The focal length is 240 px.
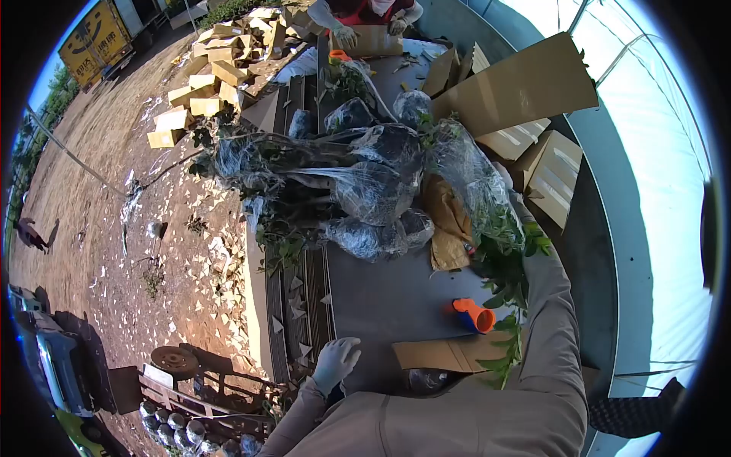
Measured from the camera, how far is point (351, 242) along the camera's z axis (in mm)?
552

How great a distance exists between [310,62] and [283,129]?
1.245 metres

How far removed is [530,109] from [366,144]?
456mm

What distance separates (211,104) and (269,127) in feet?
4.028

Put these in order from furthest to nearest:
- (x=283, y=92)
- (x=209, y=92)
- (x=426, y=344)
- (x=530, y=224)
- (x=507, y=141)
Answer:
(x=209, y=92), (x=283, y=92), (x=507, y=141), (x=426, y=344), (x=530, y=224)

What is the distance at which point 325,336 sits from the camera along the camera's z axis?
2.831 ft

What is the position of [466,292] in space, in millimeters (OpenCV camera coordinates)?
(344, 193, 707)

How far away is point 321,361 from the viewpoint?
19.52 inches

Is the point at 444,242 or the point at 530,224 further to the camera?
the point at 444,242

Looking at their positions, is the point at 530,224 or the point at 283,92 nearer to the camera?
the point at 530,224

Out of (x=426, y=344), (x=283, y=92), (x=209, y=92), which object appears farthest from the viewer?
(x=209, y=92)

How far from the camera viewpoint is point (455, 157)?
0.401 m

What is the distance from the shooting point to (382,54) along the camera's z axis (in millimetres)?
1009

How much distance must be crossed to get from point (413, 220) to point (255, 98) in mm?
2027

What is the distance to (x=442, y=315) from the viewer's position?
0.679 metres

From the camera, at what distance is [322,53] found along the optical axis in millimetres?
982

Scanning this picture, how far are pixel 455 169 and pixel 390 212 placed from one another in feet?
0.523

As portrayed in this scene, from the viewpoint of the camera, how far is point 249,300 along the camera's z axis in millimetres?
1374

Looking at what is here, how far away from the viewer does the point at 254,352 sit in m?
1.289

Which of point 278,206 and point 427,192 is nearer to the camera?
point 278,206

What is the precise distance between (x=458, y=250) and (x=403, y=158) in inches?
15.15

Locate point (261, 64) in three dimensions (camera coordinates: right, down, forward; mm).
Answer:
(-1170, -1979, 2009)

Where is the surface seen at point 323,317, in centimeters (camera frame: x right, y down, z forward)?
(-15.7, 33.3, 88.9)
